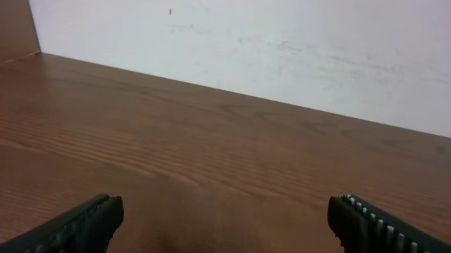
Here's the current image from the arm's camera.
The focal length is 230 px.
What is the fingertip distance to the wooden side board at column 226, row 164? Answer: ~11.5 in
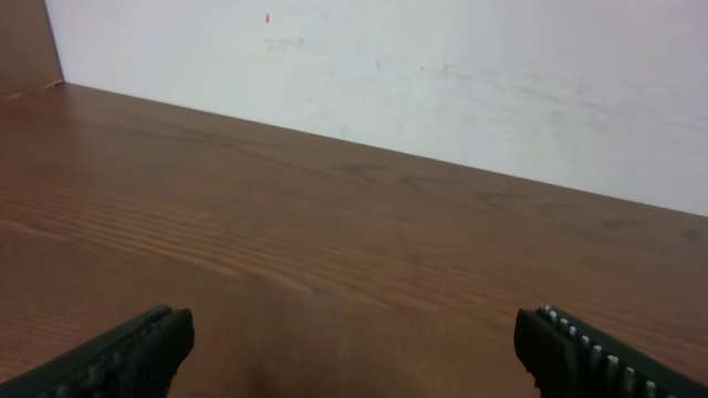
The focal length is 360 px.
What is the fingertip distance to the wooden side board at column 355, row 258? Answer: ~11.5 in
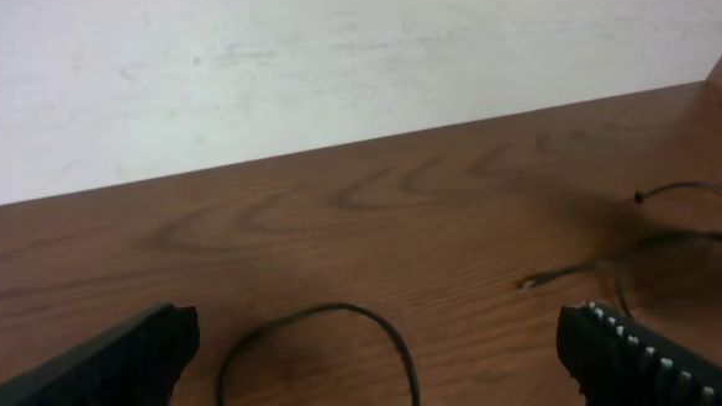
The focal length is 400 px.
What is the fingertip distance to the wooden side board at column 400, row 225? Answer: ~14.9 in
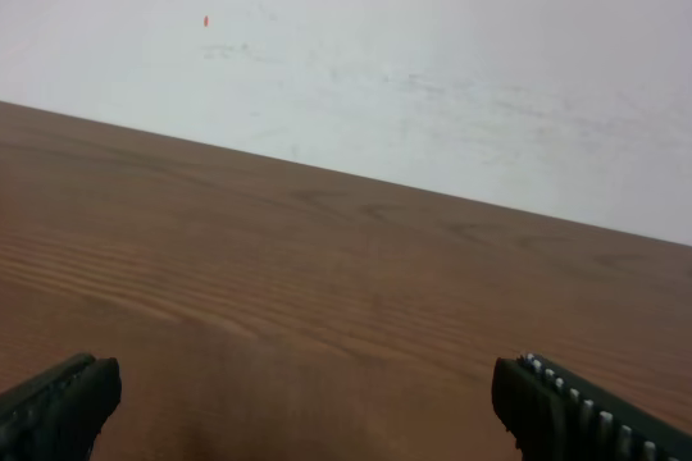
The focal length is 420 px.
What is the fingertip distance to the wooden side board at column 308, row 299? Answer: ~11.5 in
